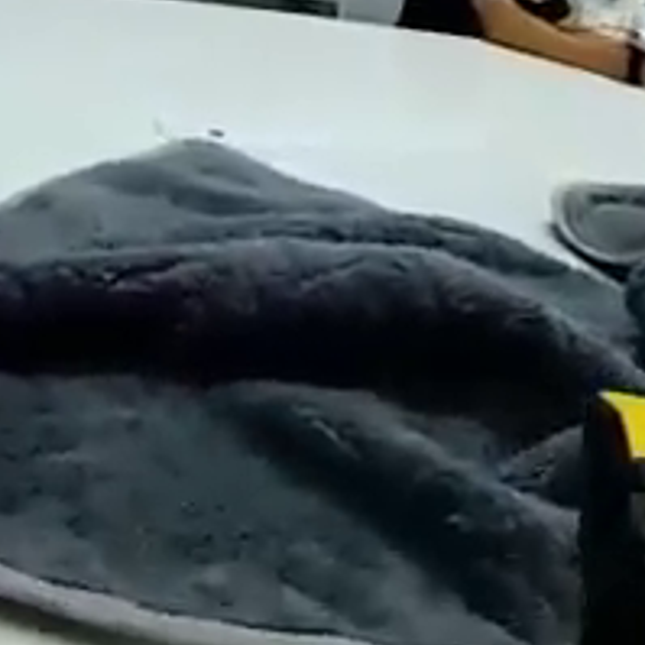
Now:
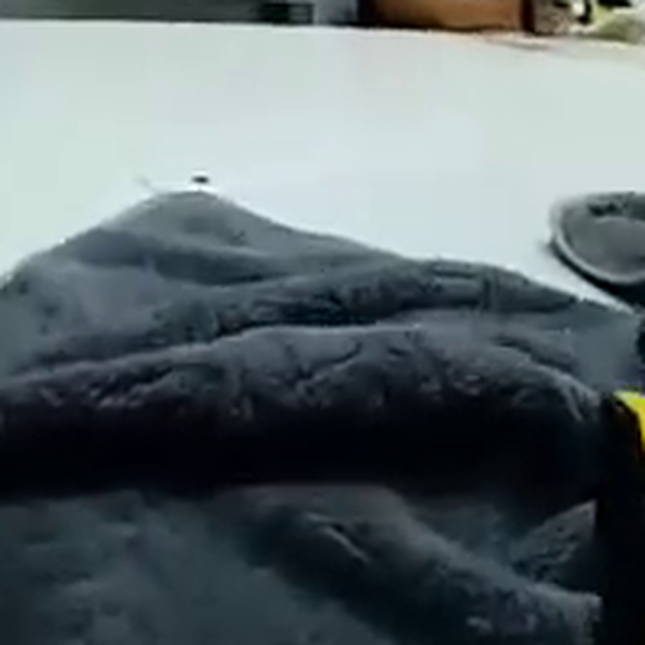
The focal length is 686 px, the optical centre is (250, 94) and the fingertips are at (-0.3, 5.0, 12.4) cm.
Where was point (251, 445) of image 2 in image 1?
[251, 341]
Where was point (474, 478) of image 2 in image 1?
[463, 401]
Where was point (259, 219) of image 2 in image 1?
[269, 170]
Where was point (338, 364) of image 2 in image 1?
[341, 270]
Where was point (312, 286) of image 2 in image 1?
[318, 222]
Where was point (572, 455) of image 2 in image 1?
[558, 382]
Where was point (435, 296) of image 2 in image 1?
[436, 244]
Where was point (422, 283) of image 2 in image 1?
[424, 233]
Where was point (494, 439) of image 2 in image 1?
[484, 365]
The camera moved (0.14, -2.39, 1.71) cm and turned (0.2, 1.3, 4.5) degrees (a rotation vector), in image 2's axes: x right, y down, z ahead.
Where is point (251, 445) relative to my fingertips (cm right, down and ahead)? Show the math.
In image 1: (251, 341)
Lens distortion: too large to triangulate
Estimated depth ≈ 16.2 cm
Right of the camera ≈ 0.0 cm
Down from the camera ≈ 9.2 cm
From the fingertips = (right, down, depth) - fingertips = (0.0, 9.2, 16.2) - (-0.3, 5.0, 12.4) = (0.3, 4.2, 3.8) cm
Between the fingers? no
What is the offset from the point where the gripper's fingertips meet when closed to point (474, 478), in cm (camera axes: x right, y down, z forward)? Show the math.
In image 1: (463, 401)
Lens distortion: too large to triangulate
Estimated depth ≈ 15.9 cm
Right of the camera ≈ 6.2 cm
Down from the camera ≈ 10.5 cm
From the fingertips = (right, down, depth) - fingertips = (6.2, 10.5, 15.9) - (-0.3, 5.0, 12.4) = (6.5, 5.5, 3.5) cm
Between the fingers? no
